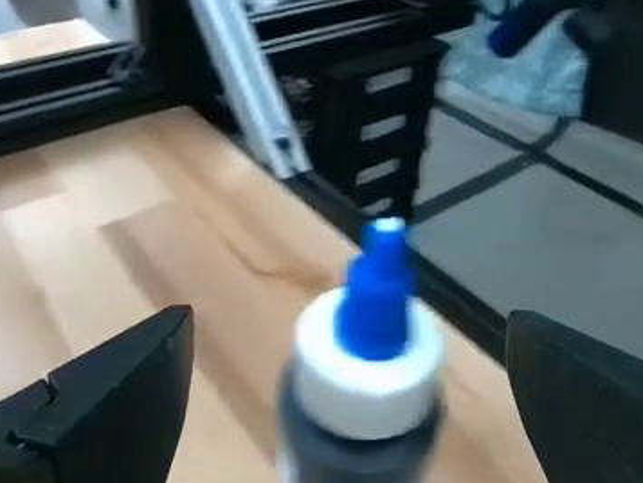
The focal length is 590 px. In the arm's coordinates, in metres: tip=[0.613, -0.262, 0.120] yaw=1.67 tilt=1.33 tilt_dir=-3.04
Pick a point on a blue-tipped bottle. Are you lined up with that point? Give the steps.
Blue-tipped bottle: pixel (357, 386)
Going straight down, the gripper lands at: (362, 339)
Gap right in the image ≈ -0.002 m
Gap up in the image ≈ -0.011 m
Image right, in the arm's axes = (cos(yaw), sin(yaw)) = (cos(1.67), sin(1.67)) = (-0.099, 0.995)
Image up, in the arm's axes = (-sin(yaw), cos(yaw)) = (-0.995, -0.099)
Move = gap right * image right + gap up * image up = -0.002 * (-0.099, 0.995) + (-0.011) * (-0.995, -0.099) = (0.011, -0.001) m
Goal = tip + move = (0.613, -0.262) + (0.011, -0.001) = (0.624, -0.263) m
Distance to move = sqrt(0.011^2 + (-0.001)^2) = 0.011 m
Lined up (within 0.02 m)? 0.011 < 0.02, so yes
